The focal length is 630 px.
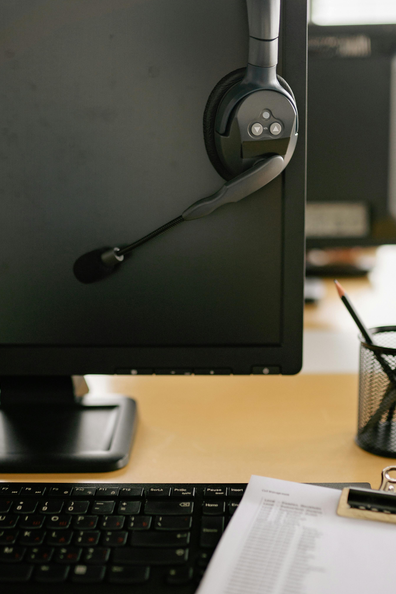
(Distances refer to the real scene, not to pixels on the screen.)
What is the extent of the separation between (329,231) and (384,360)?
2.08 ft

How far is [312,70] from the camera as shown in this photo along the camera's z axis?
115cm

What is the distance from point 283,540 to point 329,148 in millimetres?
884

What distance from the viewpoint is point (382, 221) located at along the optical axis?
1.21 metres

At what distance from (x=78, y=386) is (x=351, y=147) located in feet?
2.35

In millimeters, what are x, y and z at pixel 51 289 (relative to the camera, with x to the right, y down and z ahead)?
(-154, -7, 674)

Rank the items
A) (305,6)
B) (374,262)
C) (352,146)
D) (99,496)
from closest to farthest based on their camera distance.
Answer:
(99,496)
(305,6)
(352,146)
(374,262)

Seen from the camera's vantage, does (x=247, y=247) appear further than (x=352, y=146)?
No

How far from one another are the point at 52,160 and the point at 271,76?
9.1 inches

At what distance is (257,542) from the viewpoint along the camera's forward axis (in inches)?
17.5

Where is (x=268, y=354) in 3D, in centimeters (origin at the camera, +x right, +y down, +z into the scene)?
(8, 6, 68)

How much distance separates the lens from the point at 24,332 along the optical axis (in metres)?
0.68

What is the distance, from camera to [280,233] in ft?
2.16

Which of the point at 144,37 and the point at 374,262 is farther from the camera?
the point at 374,262

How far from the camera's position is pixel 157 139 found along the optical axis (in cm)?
65

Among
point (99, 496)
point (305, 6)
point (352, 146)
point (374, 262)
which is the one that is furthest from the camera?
point (374, 262)

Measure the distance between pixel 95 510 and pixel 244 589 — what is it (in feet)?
0.49

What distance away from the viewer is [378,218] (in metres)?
1.21

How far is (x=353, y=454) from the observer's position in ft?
2.14

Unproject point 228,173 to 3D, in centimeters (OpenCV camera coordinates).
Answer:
(3, -12, 64)

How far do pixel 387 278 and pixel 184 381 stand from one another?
2.43ft

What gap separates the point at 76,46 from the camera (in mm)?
635

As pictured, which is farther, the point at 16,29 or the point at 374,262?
the point at 374,262
